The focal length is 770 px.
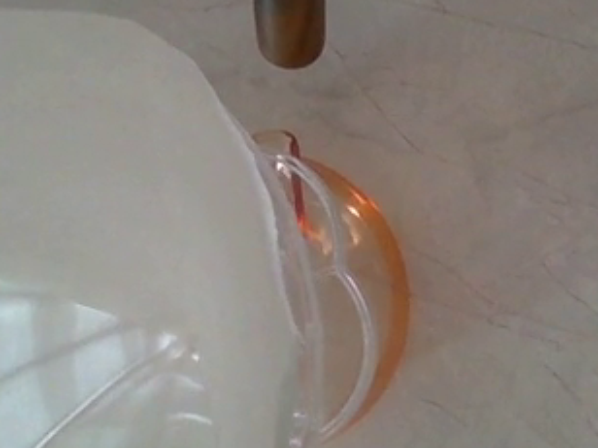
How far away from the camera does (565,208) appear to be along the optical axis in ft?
0.829

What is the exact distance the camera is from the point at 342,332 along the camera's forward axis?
270mm

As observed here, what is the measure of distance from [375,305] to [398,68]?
0.277 ft

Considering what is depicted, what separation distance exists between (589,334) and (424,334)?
0.055 meters

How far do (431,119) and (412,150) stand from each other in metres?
0.013

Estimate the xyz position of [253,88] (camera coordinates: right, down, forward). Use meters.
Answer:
(-0.017, -0.050, 0.283)

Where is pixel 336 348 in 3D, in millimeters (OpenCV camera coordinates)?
(14, 44, 270)

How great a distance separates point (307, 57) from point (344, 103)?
3.7 centimetres

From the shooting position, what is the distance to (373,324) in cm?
26.7

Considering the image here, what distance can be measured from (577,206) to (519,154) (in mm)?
26

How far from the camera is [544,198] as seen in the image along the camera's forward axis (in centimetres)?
25.5

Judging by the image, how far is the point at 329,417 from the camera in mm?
269

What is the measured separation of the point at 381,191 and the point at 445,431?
8.6 cm

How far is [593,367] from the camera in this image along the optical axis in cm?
24.8

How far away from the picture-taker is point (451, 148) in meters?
0.264

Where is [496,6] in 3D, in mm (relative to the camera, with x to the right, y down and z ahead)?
(69, -76, 262)

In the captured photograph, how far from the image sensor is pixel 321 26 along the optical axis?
9.21 inches

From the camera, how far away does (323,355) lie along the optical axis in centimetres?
27.1
